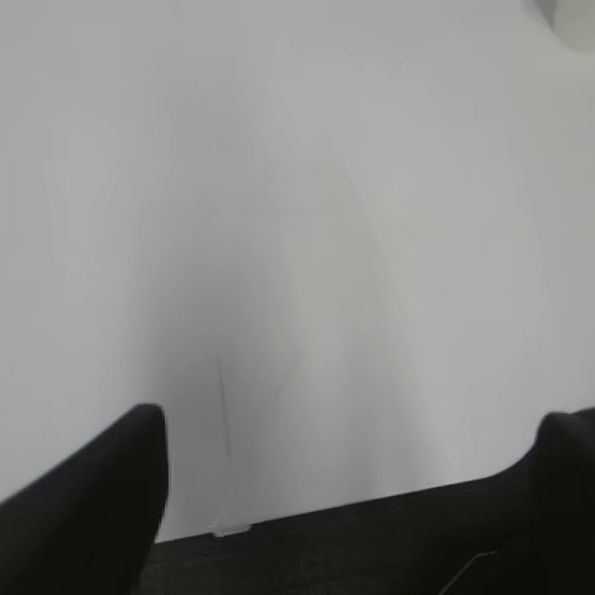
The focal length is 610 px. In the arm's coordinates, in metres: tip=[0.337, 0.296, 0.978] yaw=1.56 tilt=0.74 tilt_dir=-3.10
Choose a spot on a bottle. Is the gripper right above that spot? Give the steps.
Bottle: pixel (593, 25)
Where the gripper would land: (366, 486)
Offset right in the picture ≈ 0.149 m
Offset up in the picture ≈ 0.285 m
Picture right, in the arm's axes = (cos(yaw), sin(yaw)) = (cos(1.56), sin(1.56)) = (0.011, 1.000)
Picture up, in the arm's axes = (-sin(yaw), cos(yaw)) = (-1.000, 0.011)
Move = offset right × picture right + offset up × picture up = 0.149 × (0.011, 1.000) + 0.285 × (-1.000, 0.011) = (-0.283, 0.152) m
Goal = tip + move = (0.337, 0.296) + (-0.283, 0.152) = (0.054, 0.448) m
Length of the move = √((-0.283)² + 0.152²) = 0.321 m
Lined up (within 0.02 m)? 0.321 ≥ 0.02, so no
